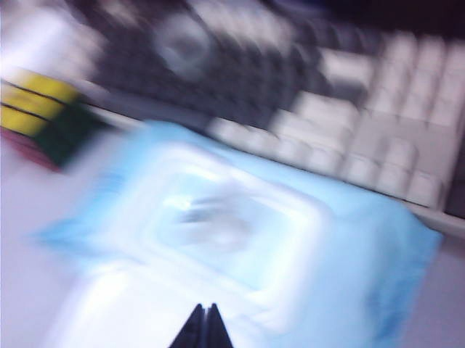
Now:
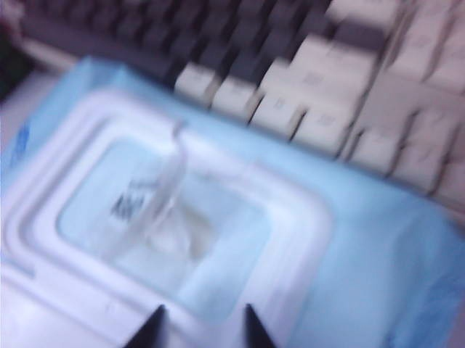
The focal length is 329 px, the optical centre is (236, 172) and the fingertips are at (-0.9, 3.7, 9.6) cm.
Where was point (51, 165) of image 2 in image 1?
[136, 195]
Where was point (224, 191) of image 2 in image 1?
[257, 203]
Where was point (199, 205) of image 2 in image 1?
[239, 216]
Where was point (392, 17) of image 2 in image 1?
[368, 76]
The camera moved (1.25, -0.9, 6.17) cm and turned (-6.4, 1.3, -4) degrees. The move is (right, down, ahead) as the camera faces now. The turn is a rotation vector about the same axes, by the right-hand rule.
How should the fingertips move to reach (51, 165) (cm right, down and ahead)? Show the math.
Same point in image 1: (136, 195)
Lens distortion: small
Without the rotation = (136, 195) rotated by (6.4, -1.3, 4) degrees = (128, 151)
Parallax in x = 128 - 51 = 77 px
Pixels from centre = 128 - 236 = -108 px
Depth = (focal length * move right - pixels from centre * move ahead) / parallax = (329 * 1.25 - (-108) * 6.17) / 77 = (411.25 - (-666.36)) / 77 = 1077.61 / 77 = 14.0 cm
Right of the camera = (x - centre x) * depth / focal length = (51 - 236) * 14.0 / 329 = -7.9 cm
Down from the camera = (y - centre y) * depth / focal length = (165 - 172) * 14.0 / 329 = -0.3 cm
From the fingertips = (right, down, depth) - fingertips = (-7.9, -0.3, 14.0) - (-0.9, 3.7, 9.6) = (-7.0, -4.0, 4.4) cm
Between the fingers? no
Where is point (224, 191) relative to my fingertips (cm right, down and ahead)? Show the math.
Same point in image 1: (257, 203)
Lens distortion: small
Without the rotation = (257, 203) rotated by (6.4, -1.3, 4) degrees = (249, 167)
Parallax in x = 249 - 224 = 25 px
Pixels from centre = 249 - 236 = 13 px
Depth = (focal length * move right - pixels from centre * move ahead) / parallax = (329 * 1.25 - 13 * 6.17) / 25 = (411.25 - 80.21) / 25 = 331.04 / 25 = 13.2 cm
Right of the camera = (x - centre x) * depth / focal length = (224 - 236) * 13.2 / 329 = -0.5 cm
Down from the camera = (y - centre y) * depth / focal length = (191 - 172) * 13.2 / 329 = 0.8 cm
From the fingertips = (right, down, depth) - fingertips = (-0.5, 0.8, 13.2) - (-0.9, 3.7, 9.6) = (0.4, -2.9, 3.6) cm
Between the fingers? no
